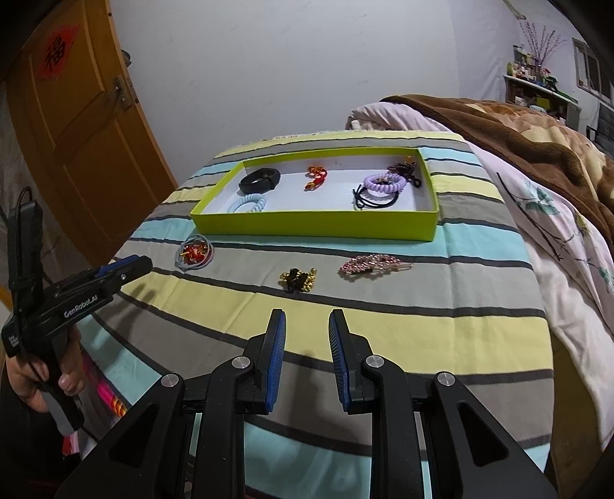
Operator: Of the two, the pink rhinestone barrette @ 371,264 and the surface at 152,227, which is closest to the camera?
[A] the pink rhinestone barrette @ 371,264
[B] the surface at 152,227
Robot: [A]
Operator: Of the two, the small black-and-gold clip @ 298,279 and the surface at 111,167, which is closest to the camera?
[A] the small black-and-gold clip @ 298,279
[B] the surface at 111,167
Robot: [A]
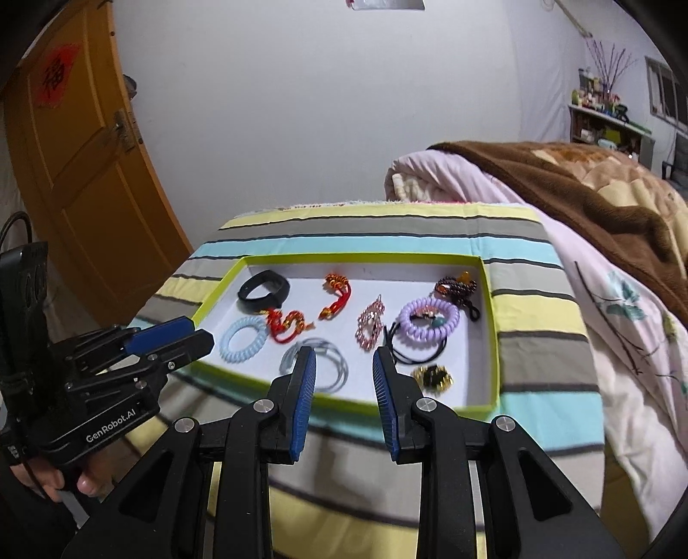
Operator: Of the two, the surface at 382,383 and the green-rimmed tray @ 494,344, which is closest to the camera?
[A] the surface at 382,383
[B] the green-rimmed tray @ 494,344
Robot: [A]
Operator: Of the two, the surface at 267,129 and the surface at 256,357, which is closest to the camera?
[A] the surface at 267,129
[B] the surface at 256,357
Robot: [B]
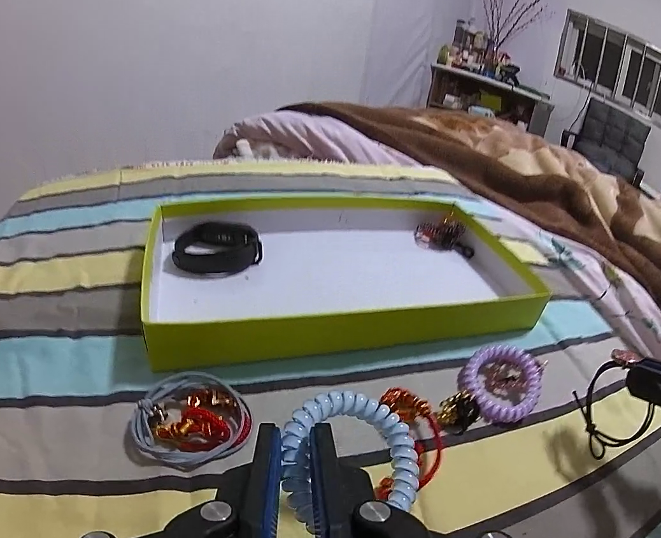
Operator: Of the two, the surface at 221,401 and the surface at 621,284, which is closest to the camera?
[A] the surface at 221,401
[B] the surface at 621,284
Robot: [A]
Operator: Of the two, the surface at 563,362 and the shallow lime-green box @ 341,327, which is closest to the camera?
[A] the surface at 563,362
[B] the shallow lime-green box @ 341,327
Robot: [B]
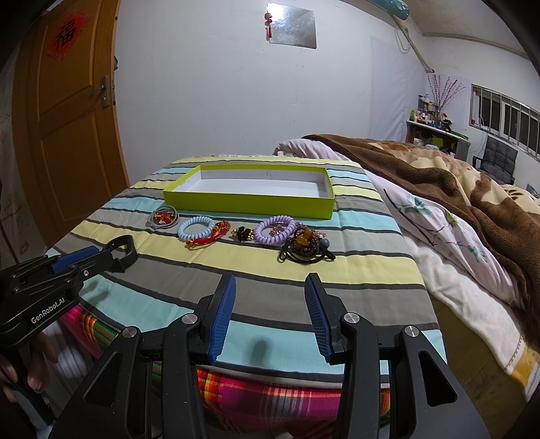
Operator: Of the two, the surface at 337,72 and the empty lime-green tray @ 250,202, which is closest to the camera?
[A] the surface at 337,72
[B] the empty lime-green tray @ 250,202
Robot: [B]
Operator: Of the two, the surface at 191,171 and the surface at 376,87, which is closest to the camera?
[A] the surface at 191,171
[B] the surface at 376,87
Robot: [A]
